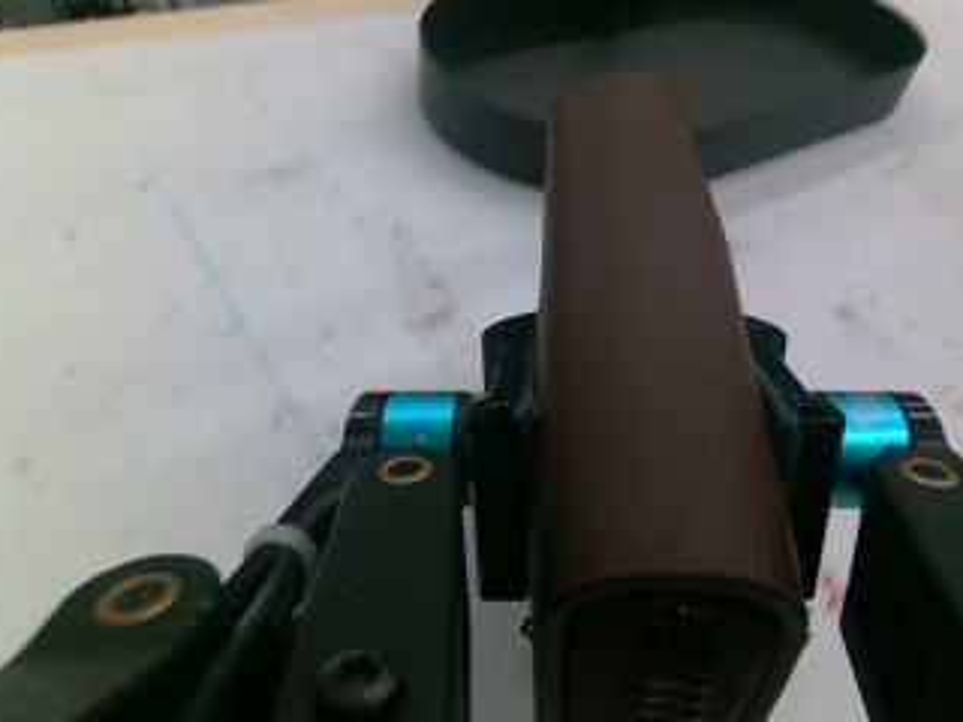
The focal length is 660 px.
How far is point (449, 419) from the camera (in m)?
0.09
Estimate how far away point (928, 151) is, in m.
0.34
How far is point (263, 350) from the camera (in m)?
0.20
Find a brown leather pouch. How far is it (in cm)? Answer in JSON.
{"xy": [669, 594], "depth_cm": 6.9}
